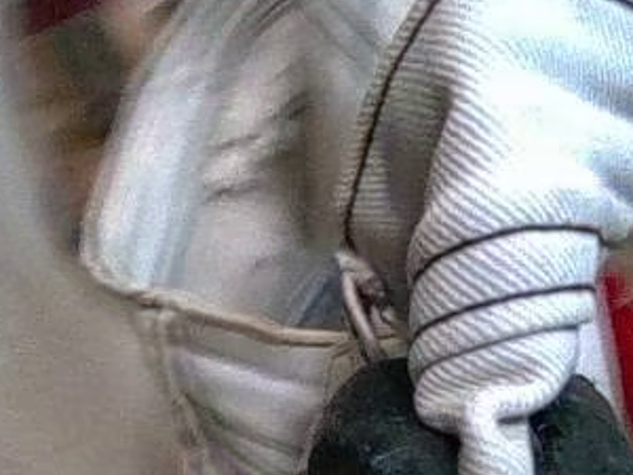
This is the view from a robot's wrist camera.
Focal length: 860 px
sensor-to-surface at 600,81 distance: 3.4 in.
the surface at 452,214 z-depth: 3.0 in.
range to the surface at 577,112: 3.3 in.
range to the surface at 385,72: 3.7 in.
depth at the surface at 585,17: 3.3 in.
